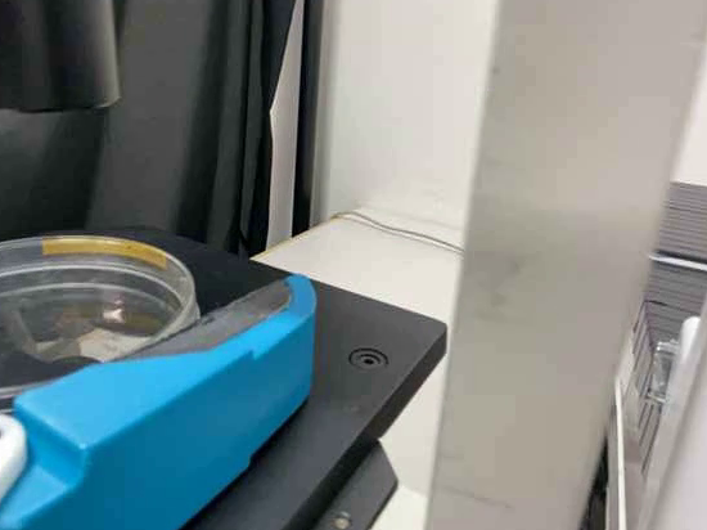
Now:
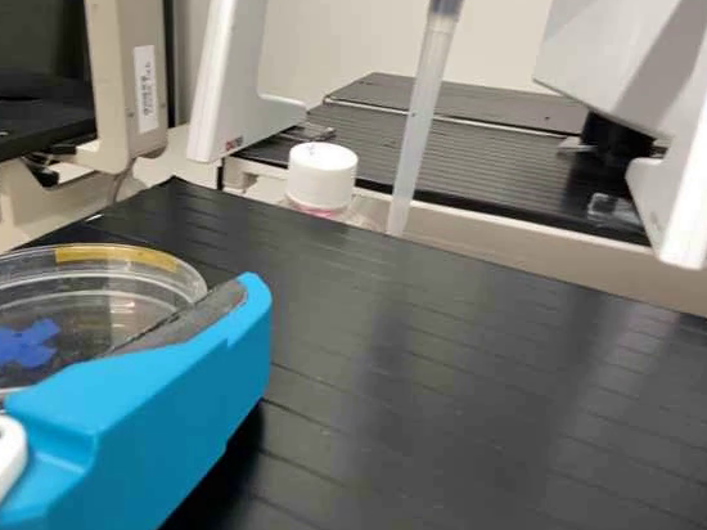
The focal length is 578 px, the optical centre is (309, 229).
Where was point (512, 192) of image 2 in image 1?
out of view
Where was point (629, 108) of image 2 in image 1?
out of view
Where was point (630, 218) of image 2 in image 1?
out of view
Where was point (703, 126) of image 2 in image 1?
out of view
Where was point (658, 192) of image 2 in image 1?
out of view
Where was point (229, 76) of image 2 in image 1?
out of view
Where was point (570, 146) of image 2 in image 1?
out of view
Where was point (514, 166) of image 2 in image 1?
out of view
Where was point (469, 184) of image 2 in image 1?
out of view
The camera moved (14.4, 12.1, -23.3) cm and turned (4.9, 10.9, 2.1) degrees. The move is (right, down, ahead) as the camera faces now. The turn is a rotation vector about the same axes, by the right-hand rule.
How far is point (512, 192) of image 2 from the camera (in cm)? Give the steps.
In image 1: out of view, so can't triangulate
Depth by eye ≈ 39.4 cm
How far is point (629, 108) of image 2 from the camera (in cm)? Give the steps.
In image 1: out of view, so can't triangulate
Depth by eye ≈ 38.2 cm
